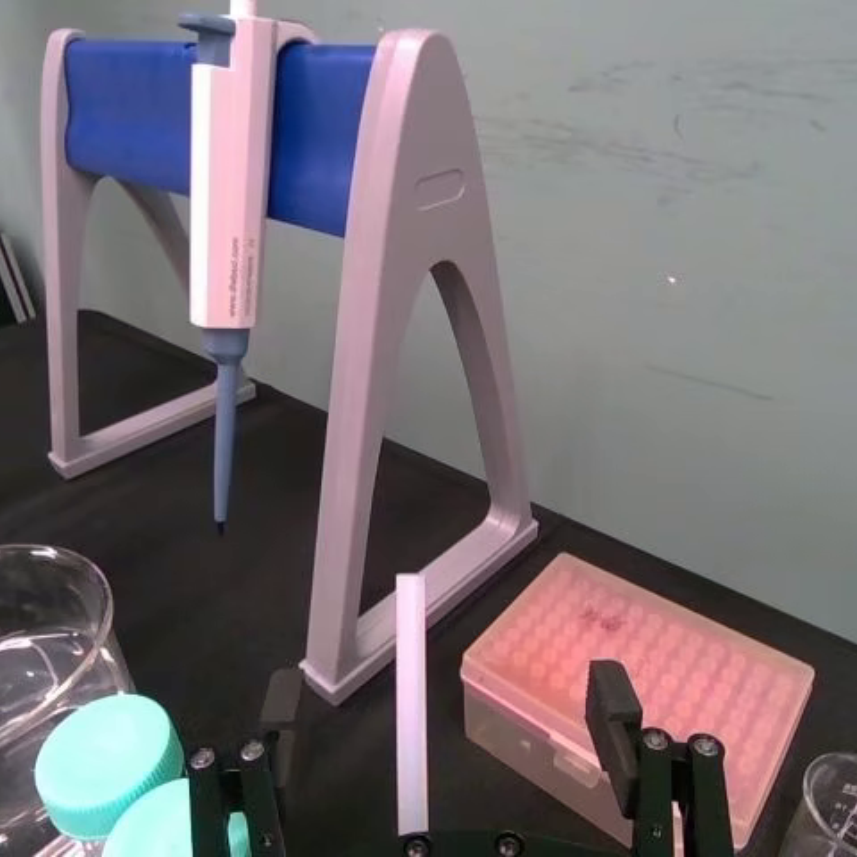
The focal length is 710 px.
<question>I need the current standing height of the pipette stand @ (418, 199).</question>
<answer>About 26.7 cm</answer>
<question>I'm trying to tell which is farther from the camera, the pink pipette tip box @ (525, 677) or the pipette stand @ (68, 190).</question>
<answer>The pipette stand</answer>
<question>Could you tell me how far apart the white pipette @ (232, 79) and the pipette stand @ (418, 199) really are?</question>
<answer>About 8.5 cm</answer>
